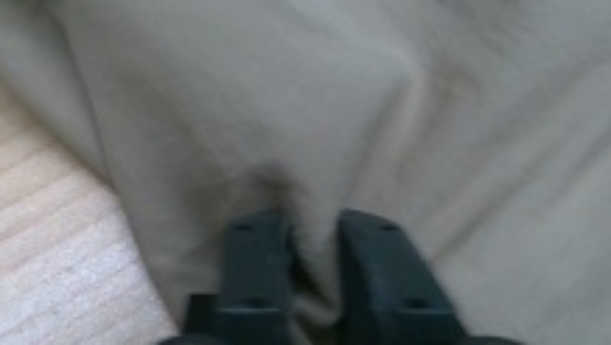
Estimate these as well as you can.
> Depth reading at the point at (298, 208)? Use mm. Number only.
100
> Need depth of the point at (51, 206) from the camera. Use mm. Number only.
119
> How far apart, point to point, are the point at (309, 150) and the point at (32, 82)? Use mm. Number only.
56
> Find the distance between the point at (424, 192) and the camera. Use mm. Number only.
111
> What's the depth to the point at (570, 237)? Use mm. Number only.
110
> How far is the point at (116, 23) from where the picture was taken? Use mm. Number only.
118
